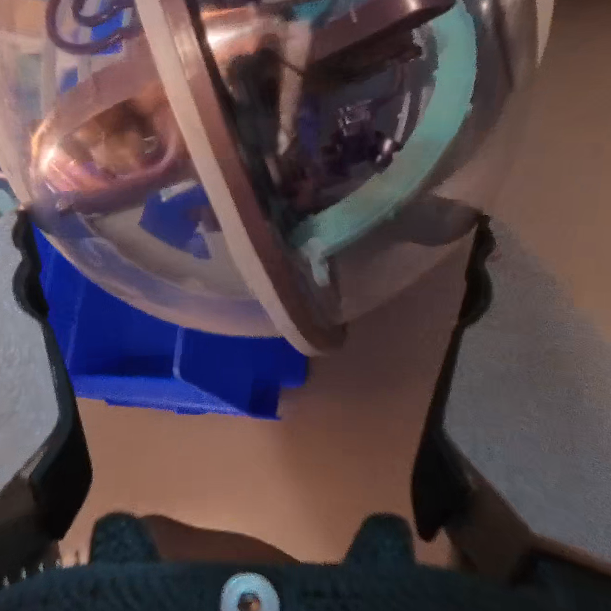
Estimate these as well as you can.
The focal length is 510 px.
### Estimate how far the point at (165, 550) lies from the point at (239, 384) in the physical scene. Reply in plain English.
Best guess: 157 mm.

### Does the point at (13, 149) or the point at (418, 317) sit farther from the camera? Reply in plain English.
The point at (418, 317) sits farther back.

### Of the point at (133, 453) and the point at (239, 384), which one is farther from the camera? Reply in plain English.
My answer is the point at (133, 453).

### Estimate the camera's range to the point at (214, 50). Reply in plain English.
The point at (214, 50) sits about 77 mm away.

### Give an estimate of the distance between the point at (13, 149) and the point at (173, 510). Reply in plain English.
Roughly 301 mm in a straight line.

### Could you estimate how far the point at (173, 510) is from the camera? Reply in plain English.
Its depth is about 350 mm.

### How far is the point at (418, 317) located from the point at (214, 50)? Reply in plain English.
That's roughly 204 mm.

